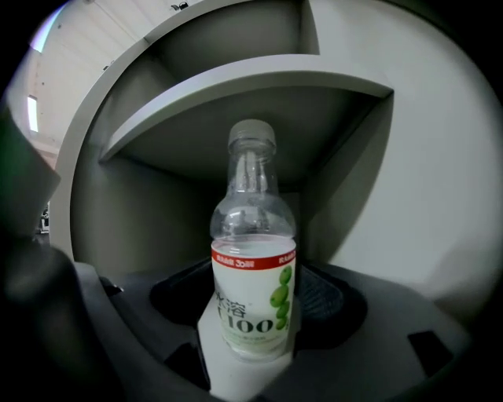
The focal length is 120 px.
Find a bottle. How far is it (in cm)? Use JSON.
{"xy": [252, 229], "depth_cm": 6.8}
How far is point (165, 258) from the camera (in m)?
0.183
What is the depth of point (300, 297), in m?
0.069
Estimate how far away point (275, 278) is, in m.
0.061
